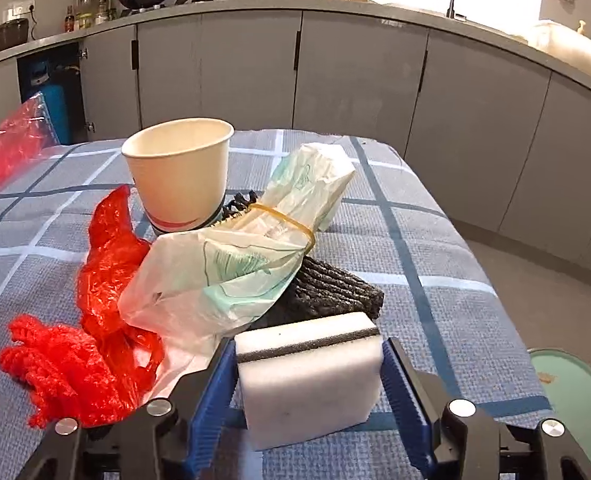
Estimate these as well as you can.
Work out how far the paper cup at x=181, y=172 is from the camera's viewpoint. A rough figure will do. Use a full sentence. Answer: The z-distance from the camera to the paper cup at x=181, y=172 is 18 centimetres.
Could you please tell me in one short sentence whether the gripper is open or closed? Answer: The gripper is partly open, with its fingers on either side of a white block.
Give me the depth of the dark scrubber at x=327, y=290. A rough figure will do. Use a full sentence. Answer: The dark scrubber at x=327, y=290 appears at a camera distance of 17 centimetres.
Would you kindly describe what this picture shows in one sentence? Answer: A gripper is around a white block with a dark stripe on a table with a blue checked cloth, near a paper cup, a whitish plastic bag, and red and black mesh items, with grey cabinets behind.
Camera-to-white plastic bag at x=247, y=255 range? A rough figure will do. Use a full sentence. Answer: Looking through the camera, the white plastic bag at x=247, y=255 is about 16 centimetres away.
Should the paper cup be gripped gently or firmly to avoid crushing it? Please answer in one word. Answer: Gently
